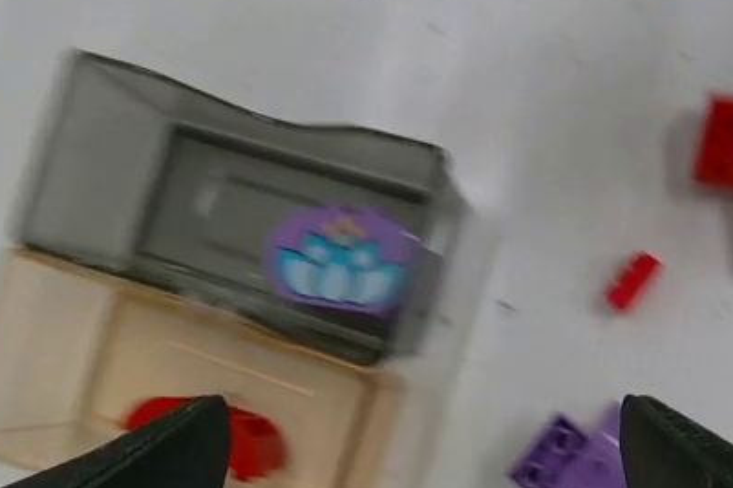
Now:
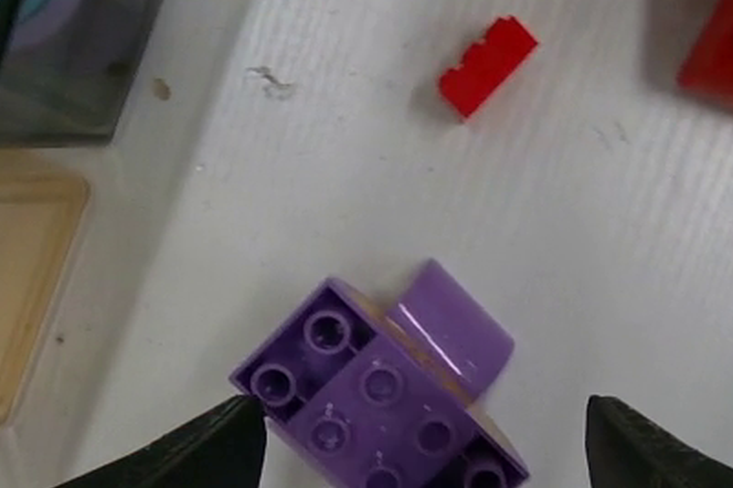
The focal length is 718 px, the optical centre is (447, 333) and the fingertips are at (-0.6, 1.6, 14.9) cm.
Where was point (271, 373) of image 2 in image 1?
[531, 469]
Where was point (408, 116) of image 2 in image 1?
[588, 315]
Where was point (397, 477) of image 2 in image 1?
out of view
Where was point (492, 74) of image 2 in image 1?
[636, 284]
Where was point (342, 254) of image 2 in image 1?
[555, 402]
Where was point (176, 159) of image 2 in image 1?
[454, 360]
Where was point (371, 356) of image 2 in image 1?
[587, 453]
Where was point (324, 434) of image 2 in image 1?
out of view
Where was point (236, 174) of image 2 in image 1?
[489, 363]
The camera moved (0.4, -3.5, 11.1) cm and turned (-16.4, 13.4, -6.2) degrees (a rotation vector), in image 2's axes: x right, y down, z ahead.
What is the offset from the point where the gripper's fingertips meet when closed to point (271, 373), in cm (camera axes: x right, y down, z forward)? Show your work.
Match in image 1: (531, 469)
Lens distortion: small
With the camera's turn undone = (531, 469) rotated by (16.4, -13.4, 6.2) degrees = (358, 260)
Shift in y = 260 − 373 = -113 px
Pixels from centre = 260 − 333 = -73 px
Depth = (focal length × move down − pixels from centre × move ahead) ÷ shift = (718 × (-3.5) − (-73) × 11.1) ÷ (-113) = (-2513 − (-810.3)) ÷ (-113) = -1702.7 ÷ (-113) = 15.1 cm
Right of the camera = (x − centre x) × depth ÷ focal length = (271 − 447) × 15.1 ÷ 718 = -3.7 cm
Down from the camera = (y − centre y) × depth ÷ focal length = (373 − 333) × 15.1 ÷ 718 = 0.8 cm
From the fingertips = (right, down, depth) − fingertips = (-3.7, 0.8, 15.1) − (-0.6, 1.6, 14.9) = (-3.1, -0.8, 0.2) cm
Between the fingers? maybe
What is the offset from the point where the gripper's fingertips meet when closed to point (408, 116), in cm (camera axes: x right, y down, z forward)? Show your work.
Match in image 1: (588, 315)
Lens distortion: small
With the camera's turn undone = (588, 315) rotated by (16.4, -13.4, 6.2) degrees = (433, 111)
Shift in x = 433 − 408 = 25 px
Pixels from centre = 433 − 447 = -14 px
Depth = (focal length × move right − pixels from centre × move ahead) ÷ shift = (718 × 0.4 − (-14) × 11.1) ÷ 25 = (287.2 − (-155.4)) ÷ 25 = 442.6 ÷ 25 = 17.7 cm
Right of the camera = (x − centre x) × depth ÷ focal length = (408 − 447) × 17.7 ÷ 718 = -1.0 cm
Down from the camera = (y − centre y) × depth ÷ focal length = (116 − 333) × 17.7 ÷ 718 = -5.3 cm
From the fingertips = (right, down, depth) − fingertips = (-1.0, -5.3, 17.7) − (-0.6, 1.6, 14.9) = (-0.4, -6.9, 2.8) cm
Between the fingers? no
